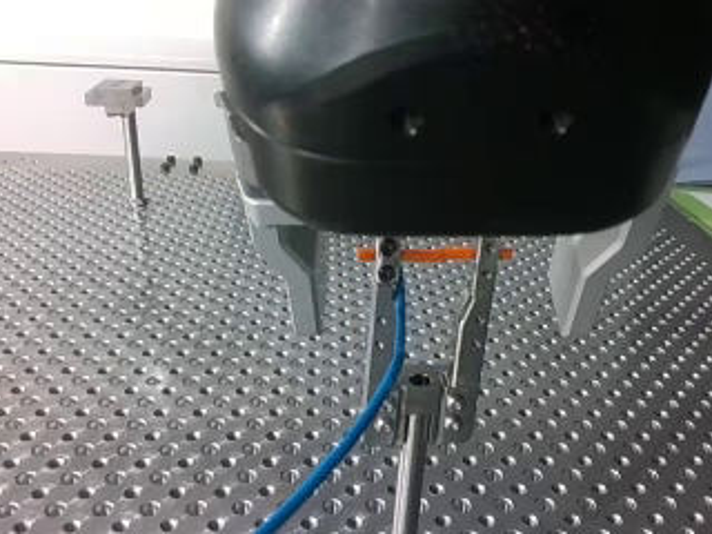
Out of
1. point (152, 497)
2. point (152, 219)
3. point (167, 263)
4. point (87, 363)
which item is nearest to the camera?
point (152, 497)

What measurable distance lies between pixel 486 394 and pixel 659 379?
0.375 ft

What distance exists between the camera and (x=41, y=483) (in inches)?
12.38

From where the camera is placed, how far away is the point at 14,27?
49.88 inches

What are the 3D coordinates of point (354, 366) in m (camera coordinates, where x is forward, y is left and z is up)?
(0.415, 0.001, -0.061)

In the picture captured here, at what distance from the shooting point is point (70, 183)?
70.7cm

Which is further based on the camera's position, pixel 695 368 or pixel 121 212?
pixel 121 212

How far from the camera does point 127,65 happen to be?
1.19 m

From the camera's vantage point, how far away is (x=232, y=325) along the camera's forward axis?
45.3 centimetres

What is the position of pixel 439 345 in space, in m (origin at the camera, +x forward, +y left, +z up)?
(0.439, -0.055, -0.052)

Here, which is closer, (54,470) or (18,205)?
(54,470)

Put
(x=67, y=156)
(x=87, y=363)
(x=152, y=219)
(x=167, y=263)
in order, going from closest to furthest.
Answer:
(x=87, y=363), (x=167, y=263), (x=152, y=219), (x=67, y=156)

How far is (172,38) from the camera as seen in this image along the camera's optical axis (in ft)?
4.04

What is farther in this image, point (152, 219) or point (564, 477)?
point (152, 219)

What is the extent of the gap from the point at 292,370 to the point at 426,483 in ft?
0.39

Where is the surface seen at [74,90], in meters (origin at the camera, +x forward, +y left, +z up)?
(1.211, 0.485, 0.305)

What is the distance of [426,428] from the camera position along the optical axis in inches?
7.33

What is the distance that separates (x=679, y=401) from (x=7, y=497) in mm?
358

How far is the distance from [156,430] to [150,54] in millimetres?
1022

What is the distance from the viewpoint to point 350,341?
441mm

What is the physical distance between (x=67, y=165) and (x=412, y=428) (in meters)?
0.68

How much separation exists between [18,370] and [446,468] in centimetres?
24.9

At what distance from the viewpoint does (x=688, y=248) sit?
2.044ft
